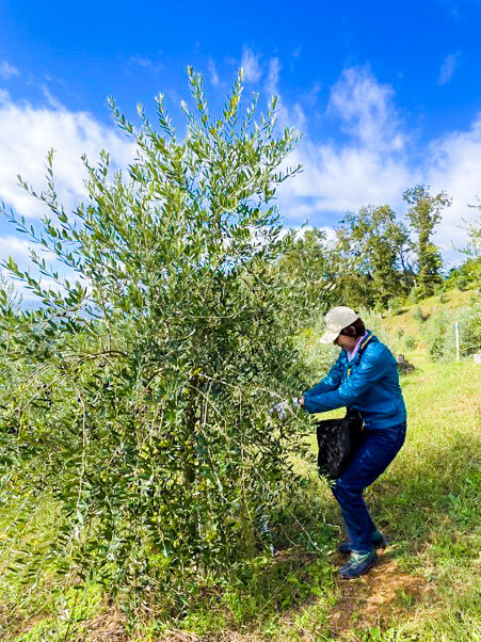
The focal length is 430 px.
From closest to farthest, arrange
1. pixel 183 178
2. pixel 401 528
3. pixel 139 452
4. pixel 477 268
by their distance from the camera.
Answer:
pixel 139 452
pixel 183 178
pixel 401 528
pixel 477 268

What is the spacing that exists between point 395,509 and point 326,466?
5.57 feet

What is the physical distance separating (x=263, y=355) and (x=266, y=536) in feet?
4.66

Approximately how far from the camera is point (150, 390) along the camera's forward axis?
297 centimetres

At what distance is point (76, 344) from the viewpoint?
300 cm

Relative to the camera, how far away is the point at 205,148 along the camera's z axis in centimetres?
339

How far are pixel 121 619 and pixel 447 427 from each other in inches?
231

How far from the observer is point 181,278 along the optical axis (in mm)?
2920

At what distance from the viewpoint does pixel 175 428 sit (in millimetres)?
2998

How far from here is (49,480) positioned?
119 inches

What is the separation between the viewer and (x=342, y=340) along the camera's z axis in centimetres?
373

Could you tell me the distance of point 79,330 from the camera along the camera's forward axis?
2.69m

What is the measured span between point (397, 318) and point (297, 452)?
136ft

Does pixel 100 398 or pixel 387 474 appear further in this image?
pixel 387 474

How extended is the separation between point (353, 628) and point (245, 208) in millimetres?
3312

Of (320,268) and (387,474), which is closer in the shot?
(320,268)

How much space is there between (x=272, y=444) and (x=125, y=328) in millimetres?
1421

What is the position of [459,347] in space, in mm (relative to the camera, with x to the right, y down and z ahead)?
(9901, 1183, 19500)

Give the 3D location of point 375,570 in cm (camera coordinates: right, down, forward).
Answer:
(122, 225, 389)

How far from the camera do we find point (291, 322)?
3.63 meters

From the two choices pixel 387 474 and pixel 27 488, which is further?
pixel 387 474

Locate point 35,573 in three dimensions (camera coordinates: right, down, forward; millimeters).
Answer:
(-1300, 1602, 2734)

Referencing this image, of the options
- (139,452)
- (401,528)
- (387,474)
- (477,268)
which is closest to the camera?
(139,452)
